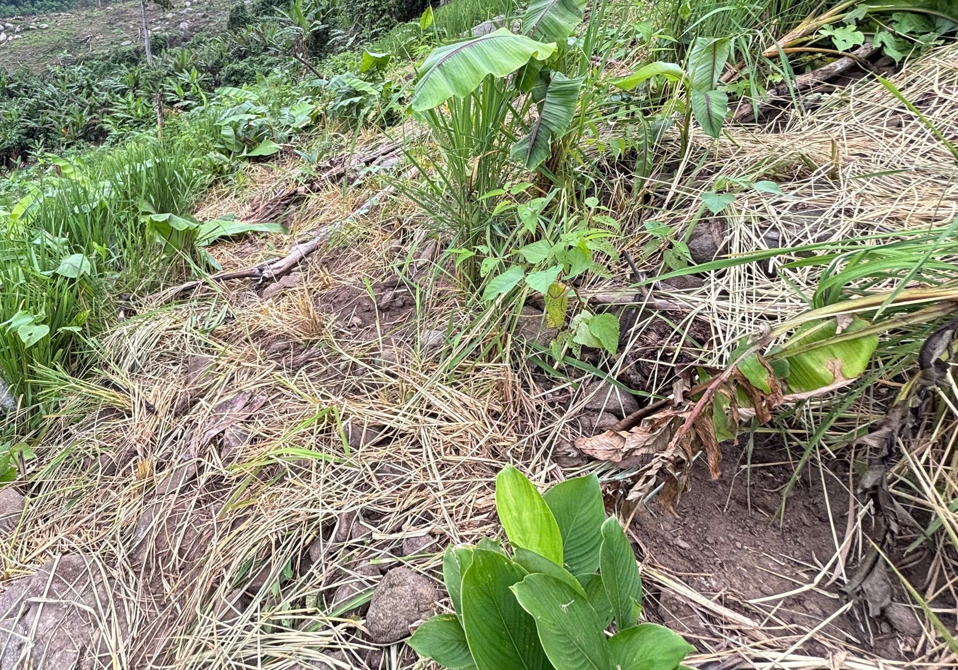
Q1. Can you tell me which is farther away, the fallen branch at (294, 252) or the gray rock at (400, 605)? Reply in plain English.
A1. The fallen branch lies farther out.

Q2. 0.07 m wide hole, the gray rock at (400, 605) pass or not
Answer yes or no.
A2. No.

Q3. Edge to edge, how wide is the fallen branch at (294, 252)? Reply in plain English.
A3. About 0.07 m across.

